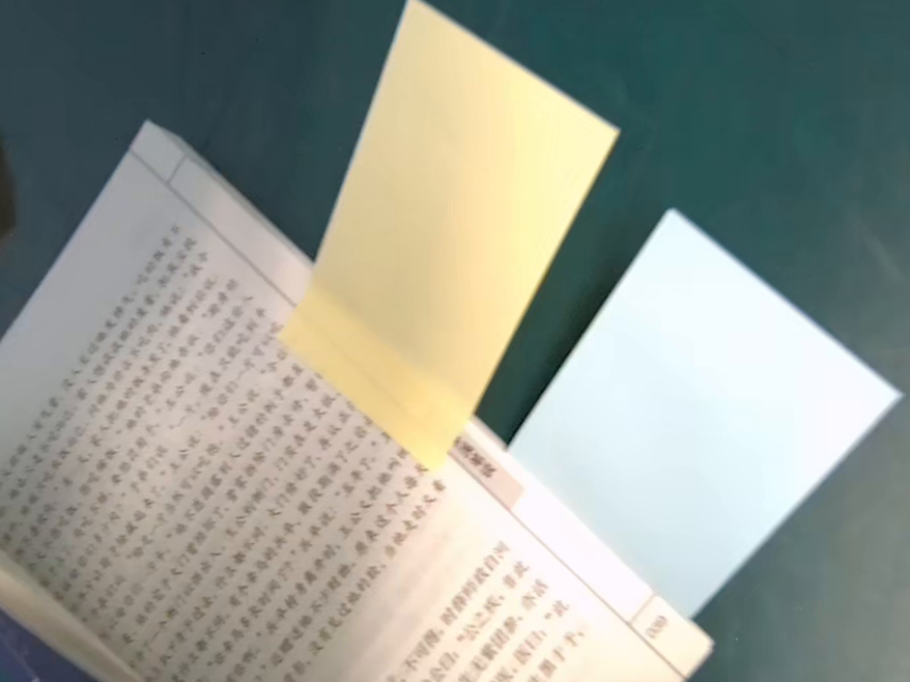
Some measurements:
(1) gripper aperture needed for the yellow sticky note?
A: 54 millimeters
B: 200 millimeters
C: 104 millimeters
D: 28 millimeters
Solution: A
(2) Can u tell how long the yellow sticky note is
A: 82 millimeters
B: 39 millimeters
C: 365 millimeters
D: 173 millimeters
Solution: A
